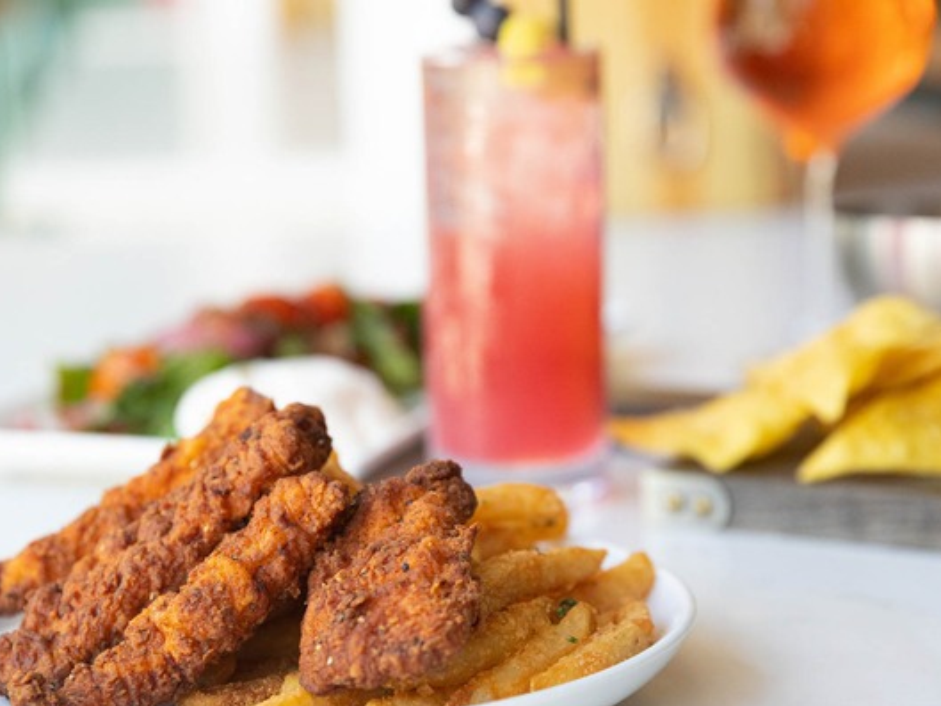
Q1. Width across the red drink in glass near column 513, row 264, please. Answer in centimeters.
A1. 6.4

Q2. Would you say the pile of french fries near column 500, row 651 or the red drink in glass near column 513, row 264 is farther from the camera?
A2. red drink in glass

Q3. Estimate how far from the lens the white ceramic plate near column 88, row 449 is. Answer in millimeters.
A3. 1032

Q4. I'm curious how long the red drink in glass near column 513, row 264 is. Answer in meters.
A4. 0.157

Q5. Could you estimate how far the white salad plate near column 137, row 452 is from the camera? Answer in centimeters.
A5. 102.0

